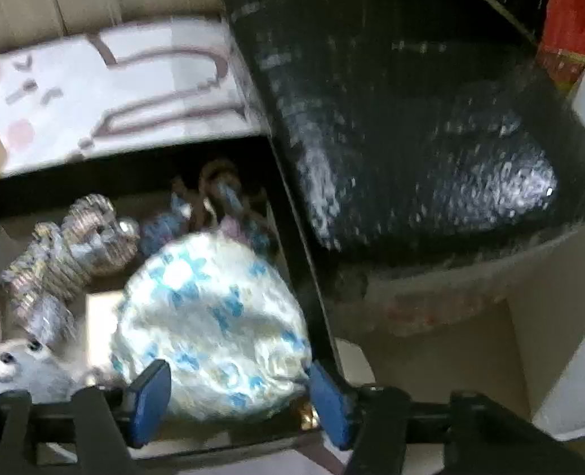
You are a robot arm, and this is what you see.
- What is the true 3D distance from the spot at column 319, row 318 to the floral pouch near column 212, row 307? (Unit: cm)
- approx 4.9 cm
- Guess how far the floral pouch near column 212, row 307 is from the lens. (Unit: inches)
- It's about 7.3 in away.
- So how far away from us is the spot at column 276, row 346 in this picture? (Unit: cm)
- Depth: 17.9 cm.
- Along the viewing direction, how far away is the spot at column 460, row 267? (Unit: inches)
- That's 9.3 in.
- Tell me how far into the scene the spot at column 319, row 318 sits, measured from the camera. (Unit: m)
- About 0.191 m.
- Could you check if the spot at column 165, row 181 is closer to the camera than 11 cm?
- No.
